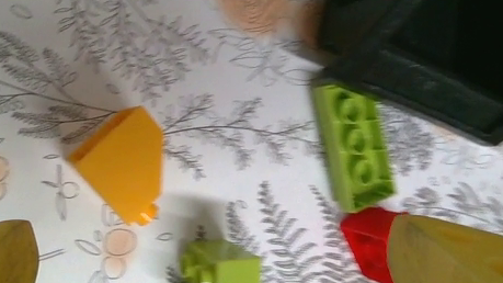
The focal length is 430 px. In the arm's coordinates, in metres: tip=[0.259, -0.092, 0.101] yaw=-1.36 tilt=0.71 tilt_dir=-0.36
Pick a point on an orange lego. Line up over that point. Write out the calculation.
Orange lego: at (118, 161)
Spot straight below the gripper: (137, 201)
Error right in the picture: about -0.007 m
Error up in the picture: about 0.014 m
Picture right, in the arm's axes = (cos(yaw), sin(yaw)) = (cos(-1.36), sin(-1.36)) = (0.209, -0.978)
Picture up, in the arm's axes = (-sin(yaw), cos(yaw)) = (0.978, 0.209)
Move = error right * picture right + error up * picture up = -0.007 * (0.209, -0.978) + 0.014 * (0.978, 0.209) = (0.012, 0.010) m
Target = tip + move = (0.259, -0.092) + (0.012, 0.010) = (0.271, -0.082) m
Distance to move = sqrt(0.012^2 + 0.010^2) = 0.016 m
Lined up to begin with (within 0.02 m)? 0.016 < 0.02, so yes
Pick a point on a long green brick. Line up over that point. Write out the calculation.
Long green brick: at (347, 115)
Spot straight below the gripper: (137, 201)
Error right in the picture: about 0.116 m
Error up in the picture: about 0.031 m
Picture right, in the arm's axes = (cos(yaw), sin(yaw)) = (cos(-1.36), sin(-1.36)) = (0.209, -0.978)
Picture up, in the arm's axes = (-sin(yaw), cos(yaw)) = (0.978, 0.209)
Move = error right * picture right + error up * picture up = 0.116 * (0.209, -0.978) + 0.031 * (0.978, 0.209) = (0.055, -0.107) m
Target = tip + move = (0.259, -0.092) + (0.055, -0.107) = (0.314, -0.199) m
Distance to move = sqrt(0.055^2 + (-0.107)^2) = 0.120 m
Lined up to begin with (within 0.02 m)? 0.120 >= 0.02, so no
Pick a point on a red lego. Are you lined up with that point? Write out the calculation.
Red lego: at (365, 228)
Spot straight below the gripper: (137, 201)
Error right in the picture: about 0.116 m
Error up in the picture: about -0.023 m
Picture right, in the arm's axes = (cos(yaw), sin(yaw)) = (cos(-1.36), sin(-1.36)) = (0.209, -0.978)
Picture up, in the arm's axes = (-sin(yaw), cos(yaw)) = (0.978, 0.209)
Move = error right * picture right + error up * picture up = 0.116 * (0.209, -0.978) + (-0.023) * (0.978, 0.209) = (0.002, -0.118) m
Target = tip + move = (0.259, -0.092) + (0.002, -0.118) = (0.261, -0.210) m
Distance to move = sqrt(0.002^2 + (-0.118)^2) = 0.118 m
Lined up (within 0.02 m)? 0.118 >= 0.02, so no
